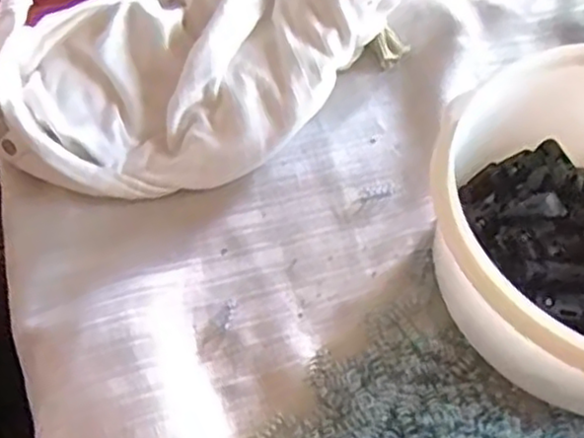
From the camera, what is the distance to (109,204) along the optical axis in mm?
366

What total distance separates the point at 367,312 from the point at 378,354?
0.91 inches

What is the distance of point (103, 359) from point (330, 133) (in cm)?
18.3

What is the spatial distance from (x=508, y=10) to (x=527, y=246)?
180 mm

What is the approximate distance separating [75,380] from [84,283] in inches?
2.09

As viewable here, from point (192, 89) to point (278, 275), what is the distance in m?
0.110

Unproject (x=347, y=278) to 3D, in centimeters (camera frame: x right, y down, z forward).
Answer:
(2.7, 3.0, 35.4)

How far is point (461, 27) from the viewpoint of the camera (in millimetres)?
425

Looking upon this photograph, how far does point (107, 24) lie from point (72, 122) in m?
0.057

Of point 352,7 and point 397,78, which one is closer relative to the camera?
point 352,7

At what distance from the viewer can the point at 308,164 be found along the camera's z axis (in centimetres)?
39.3

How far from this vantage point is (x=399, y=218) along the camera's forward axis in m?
0.372

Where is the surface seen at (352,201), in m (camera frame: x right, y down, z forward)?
(0.032, -0.009, 0.380)

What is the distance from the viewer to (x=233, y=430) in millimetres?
310

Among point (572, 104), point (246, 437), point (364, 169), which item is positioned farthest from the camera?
point (364, 169)

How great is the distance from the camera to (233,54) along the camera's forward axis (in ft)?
1.243

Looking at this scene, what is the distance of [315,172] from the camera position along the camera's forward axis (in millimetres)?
390

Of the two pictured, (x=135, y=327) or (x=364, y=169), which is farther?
(x=364, y=169)

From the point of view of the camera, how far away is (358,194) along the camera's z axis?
1.254ft

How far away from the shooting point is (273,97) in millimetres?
372

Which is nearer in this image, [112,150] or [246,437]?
[246,437]

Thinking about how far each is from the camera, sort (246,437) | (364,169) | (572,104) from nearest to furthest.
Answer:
1. (246,437)
2. (572,104)
3. (364,169)

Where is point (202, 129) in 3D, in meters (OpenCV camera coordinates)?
(-0.049, -0.049, 0.374)
